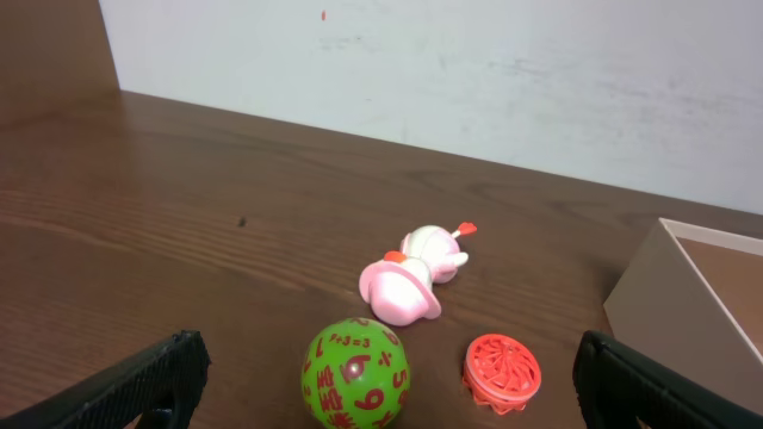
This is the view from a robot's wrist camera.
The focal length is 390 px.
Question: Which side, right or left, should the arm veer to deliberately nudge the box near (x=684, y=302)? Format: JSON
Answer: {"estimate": "right"}

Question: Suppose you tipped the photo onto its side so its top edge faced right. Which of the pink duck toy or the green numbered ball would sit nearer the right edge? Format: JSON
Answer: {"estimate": "the pink duck toy"}

